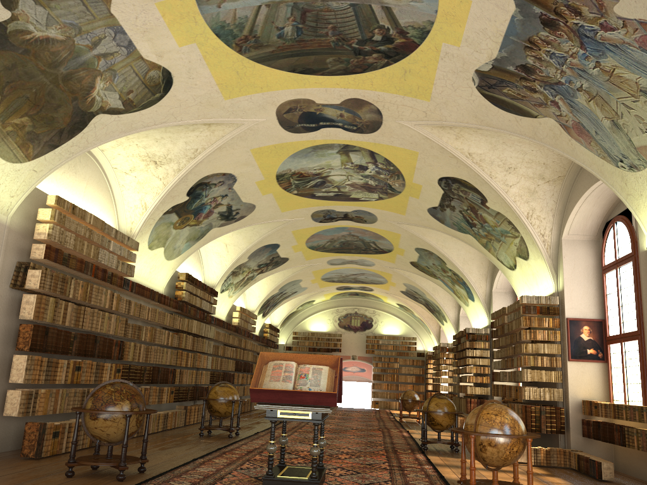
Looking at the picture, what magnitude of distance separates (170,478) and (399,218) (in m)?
13.0

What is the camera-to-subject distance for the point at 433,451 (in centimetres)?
1420

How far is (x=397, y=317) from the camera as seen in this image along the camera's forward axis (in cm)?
3894

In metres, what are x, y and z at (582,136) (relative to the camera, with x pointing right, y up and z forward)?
(4.37, 1.98, 9.46)

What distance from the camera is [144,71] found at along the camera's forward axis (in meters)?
10.0

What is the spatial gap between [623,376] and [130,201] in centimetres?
1228

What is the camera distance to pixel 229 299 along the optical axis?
24.8 meters

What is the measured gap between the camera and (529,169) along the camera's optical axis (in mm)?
12919

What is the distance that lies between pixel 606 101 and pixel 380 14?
3.75m

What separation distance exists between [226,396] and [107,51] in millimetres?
9215

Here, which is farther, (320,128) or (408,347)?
(408,347)

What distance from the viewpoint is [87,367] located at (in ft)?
39.5

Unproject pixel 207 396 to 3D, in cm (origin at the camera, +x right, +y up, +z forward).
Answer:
(-311, -385, 1505)

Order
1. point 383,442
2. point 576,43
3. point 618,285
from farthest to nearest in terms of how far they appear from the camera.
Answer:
point 383,442 → point 618,285 → point 576,43

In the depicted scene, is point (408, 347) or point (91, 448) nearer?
point (91, 448)

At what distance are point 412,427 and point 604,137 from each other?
52.0ft

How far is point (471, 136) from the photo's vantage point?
12.4 m

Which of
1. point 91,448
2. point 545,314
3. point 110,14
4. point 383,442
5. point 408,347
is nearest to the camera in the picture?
point 110,14

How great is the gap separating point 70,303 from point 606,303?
11.8 m

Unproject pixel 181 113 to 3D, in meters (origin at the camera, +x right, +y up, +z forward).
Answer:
(-2.97, 2.91, 11.67)

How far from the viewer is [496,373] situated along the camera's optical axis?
15.9 meters

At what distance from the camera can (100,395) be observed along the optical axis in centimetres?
853

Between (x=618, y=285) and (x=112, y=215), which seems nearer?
(x=618, y=285)
